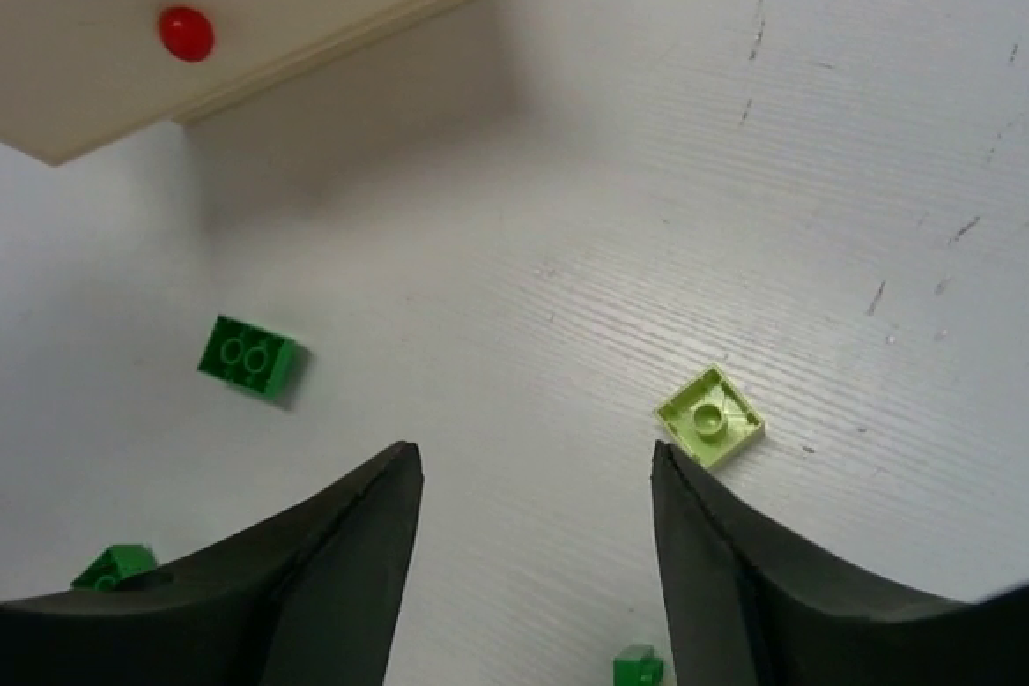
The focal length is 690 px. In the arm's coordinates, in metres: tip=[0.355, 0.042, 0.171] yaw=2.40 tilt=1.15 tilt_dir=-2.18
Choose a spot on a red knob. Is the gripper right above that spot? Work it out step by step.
Red knob: pixel (185, 29)
Going straight down, the gripper lands at: (653, 507)
Gap right in the image ≈ -0.150 m
Gap up in the image ≈ 0.168 m
Image right, in the arm's axes = (cos(yaw), sin(yaw)) = (cos(2.40), sin(2.40)) = (-0.737, 0.675)
Image up, in the arm's axes = (-sin(yaw), cos(yaw)) = (-0.675, -0.737)
Move = gap right * image right + gap up * image up = -0.150 * (-0.737, 0.675) + 0.168 * (-0.675, -0.737) = (-0.003, -0.225) m
New position = tip + move = (0.355, 0.042) + (-0.003, -0.225) = (0.352, -0.183) m
Length of the move = sqrt((-0.003)^2 + (-0.225)^2) = 0.225 m
Lined up (within 0.02 m)? 0.225 >= 0.02, so no
